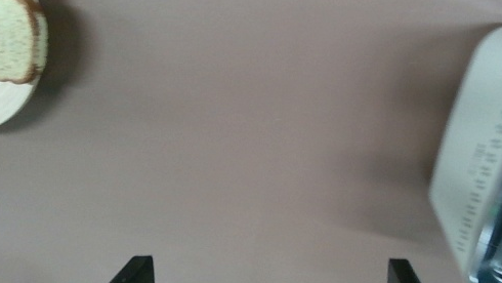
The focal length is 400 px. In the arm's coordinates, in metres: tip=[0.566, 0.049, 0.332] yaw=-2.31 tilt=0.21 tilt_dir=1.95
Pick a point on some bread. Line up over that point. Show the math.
Bread: at (7, 21)
Where the gripper would land: (314, 88)
Offset right in the image ~ -0.330 m
Offset up in the image ~ 0.086 m
Image right, in the arm's axes = (cos(yaw), sin(yaw)) = (cos(-2.31), sin(-2.31)) = (-0.674, -0.739)
Image up, in the arm's axes = (-sin(yaw), cos(yaw)) = (0.739, -0.674)
Move = offset right * image right + offset up * image up = -0.330 * (-0.674, -0.739) + 0.086 * (0.739, -0.674) = (0.286, 0.186) m
New position = tip + move = (0.566, 0.049) + (0.286, 0.186) = (0.852, 0.235) m
Length of the move = sqrt(0.286**2 + 0.186**2) = 0.341 m
Lined up before the move (within 0.02 m)? 0.341 >= 0.02, so no
